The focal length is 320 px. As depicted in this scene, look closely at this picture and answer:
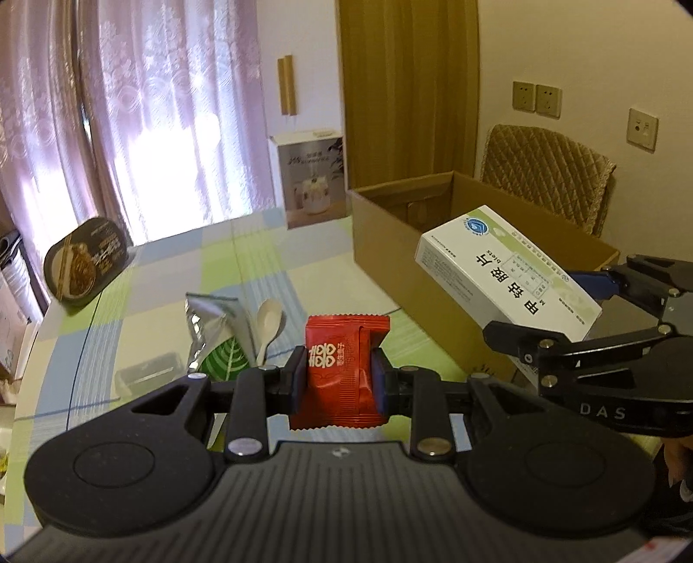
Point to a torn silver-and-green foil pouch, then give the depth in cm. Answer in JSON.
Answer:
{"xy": [215, 333], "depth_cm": 34.4}

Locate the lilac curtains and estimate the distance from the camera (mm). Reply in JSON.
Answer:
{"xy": [152, 109], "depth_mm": 1111}

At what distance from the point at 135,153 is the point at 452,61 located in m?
1.307

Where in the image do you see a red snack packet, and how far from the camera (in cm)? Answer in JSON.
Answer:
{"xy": [341, 368], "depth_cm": 14.1}

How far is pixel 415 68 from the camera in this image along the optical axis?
0.733 m

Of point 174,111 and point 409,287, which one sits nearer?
point 409,287

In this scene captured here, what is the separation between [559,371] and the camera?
11.0 centimetres

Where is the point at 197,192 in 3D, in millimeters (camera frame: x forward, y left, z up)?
(1391, 682, 399)

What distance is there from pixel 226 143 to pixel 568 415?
1547 millimetres

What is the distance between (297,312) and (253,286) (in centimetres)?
9.9

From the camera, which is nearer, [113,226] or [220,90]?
[113,226]

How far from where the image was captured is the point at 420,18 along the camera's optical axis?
25.76 inches

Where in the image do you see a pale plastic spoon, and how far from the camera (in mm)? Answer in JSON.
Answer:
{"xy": [269, 324], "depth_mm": 411}

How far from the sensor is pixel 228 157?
4.507 ft

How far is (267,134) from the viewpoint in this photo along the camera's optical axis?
136.1cm

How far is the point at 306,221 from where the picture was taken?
0.663 metres

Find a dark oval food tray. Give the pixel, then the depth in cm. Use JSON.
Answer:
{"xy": [84, 263], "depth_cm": 46.0}

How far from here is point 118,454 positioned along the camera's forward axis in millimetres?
48

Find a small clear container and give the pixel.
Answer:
(147, 377)

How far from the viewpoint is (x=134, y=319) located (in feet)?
1.424

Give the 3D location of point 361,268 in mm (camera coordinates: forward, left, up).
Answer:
(524, -32, 15)

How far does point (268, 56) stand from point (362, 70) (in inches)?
25.79

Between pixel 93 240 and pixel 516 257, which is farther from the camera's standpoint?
pixel 93 240
